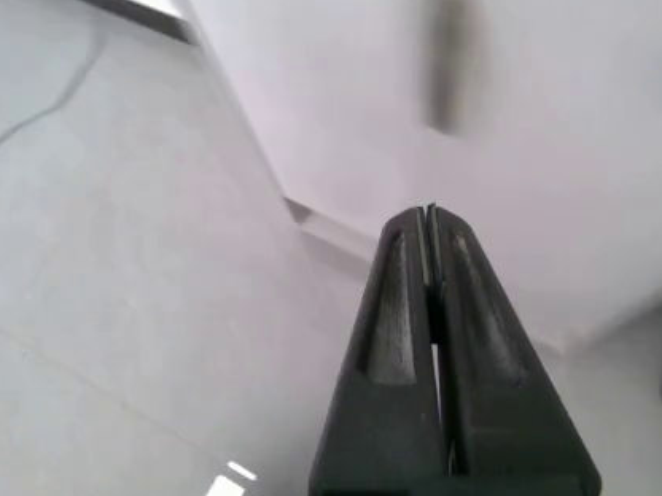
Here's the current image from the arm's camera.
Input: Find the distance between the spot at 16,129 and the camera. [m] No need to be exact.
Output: Roughly 1.25 meters.
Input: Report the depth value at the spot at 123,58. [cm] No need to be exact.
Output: Roughly 127 centimeters from the viewpoint.
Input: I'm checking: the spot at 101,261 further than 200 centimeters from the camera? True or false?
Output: false
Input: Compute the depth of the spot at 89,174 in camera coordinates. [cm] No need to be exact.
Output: It's about 118 centimeters away.
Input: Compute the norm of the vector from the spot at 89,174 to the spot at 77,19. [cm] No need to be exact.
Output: approx 43 centimeters
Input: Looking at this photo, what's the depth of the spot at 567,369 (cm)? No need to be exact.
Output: Approximately 90 centimeters.
